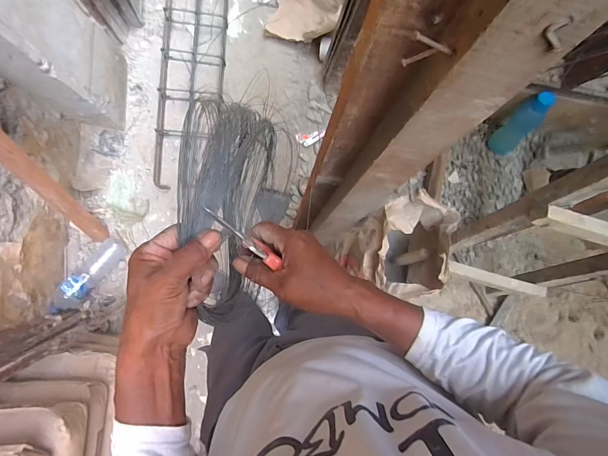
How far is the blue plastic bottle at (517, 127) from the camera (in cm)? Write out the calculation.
Endpoints: (492, 152), (553, 92)
True size ≈ 32.7 cm
Size in the image = √((553 - 492)² + (152 - 92)²) = 86 px
Focal length ≈ 350 px
Distance = focal length × true size / size in the image = 350 × 32.7 / 86 = 133.1 cm
